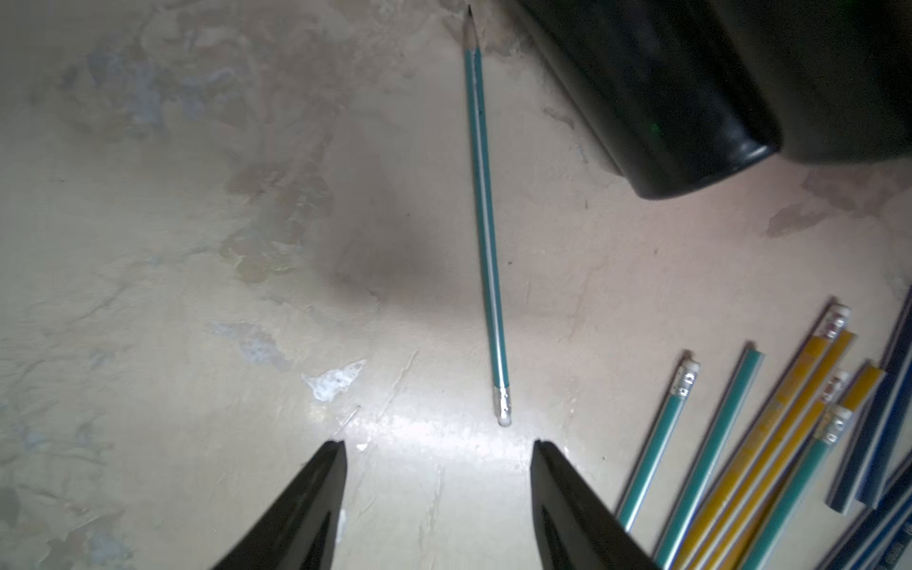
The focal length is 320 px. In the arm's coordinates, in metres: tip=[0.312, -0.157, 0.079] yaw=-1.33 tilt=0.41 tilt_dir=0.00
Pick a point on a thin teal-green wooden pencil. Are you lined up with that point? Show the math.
Thin teal-green wooden pencil: at (486, 222)
Going straight down, the gripper lands at: (431, 377)
Error right in the image ≈ 0.027 m
Error up in the image ≈ 0.072 m
Image right, in the arm's axes = (cos(yaw), sin(yaw)) = (cos(-1.33), sin(-1.33)) = (0.238, -0.971)
Image up, in the arm's axes = (-sin(yaw), cos(yaw)) = (0.971, 0.238)
Move = error right × image right + error up × image up = 0.027 × (0.238, -0.971) + 0.072 × (0.971, 0.238) = (0.076, -0.009) m
Target = tip + move = (0.312, -0.157) + (0.076, -0.009) = (0.388, -0.166) m
Length of the move = √(0.076² + (-0.009)²) = 0.077 m
Lined up (within 0.02 m)? 0.077 ≥ 0.02, so no
